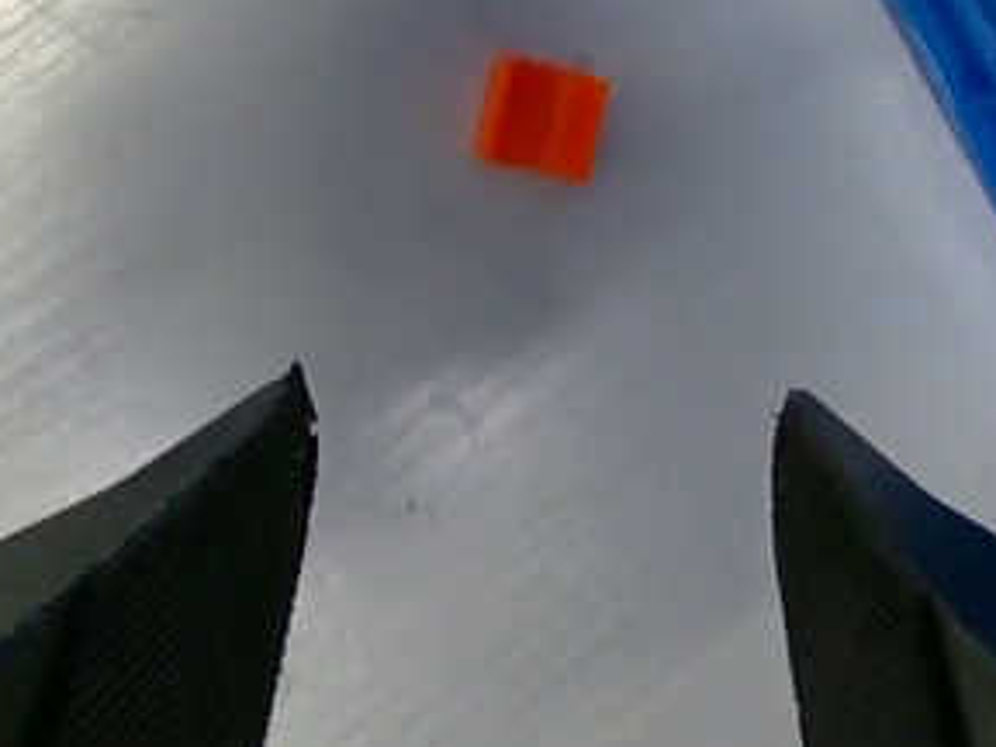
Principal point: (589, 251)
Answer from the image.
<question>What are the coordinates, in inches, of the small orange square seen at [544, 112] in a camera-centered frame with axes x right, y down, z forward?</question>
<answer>(-0.3, -0.8, 7.9)</answer>
